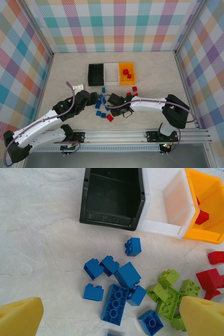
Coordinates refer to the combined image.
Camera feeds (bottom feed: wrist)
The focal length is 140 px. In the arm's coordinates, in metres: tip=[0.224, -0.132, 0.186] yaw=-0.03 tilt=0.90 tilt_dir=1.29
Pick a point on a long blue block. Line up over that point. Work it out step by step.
Long blue block: at (115, 304)
Going straight down, the gripper lands at: (82, 309)
Gap right in the picture ≈ 0.054 m
Gap up in the picture ≈ 0.008 m
Picture right, in the arm's axes = (cos(yaw), sin(yaw)) = (cos(-0.03), sin(-0.03)) = (1.000, -0.030)
Picture up, in the arm's axes = (-sin(yaw), cos(yaw)) = (0.030, 1.000)
Move = gap right * picture right + gap up * picture up = 0.054 * (1.000, -0.030) + 0.008 * (0.030, 1.000) = (0.054, 0.006) m
Target = tip + move = (0.224, -0.132) + (0.054, 0.006) = (0.278, -0.126) m
Distance to move = sqrt(0.054^2 + 0.006^2) = 0.054 m
Already lined up (within 0.02 m)? 0.054 >= 0.02, so no
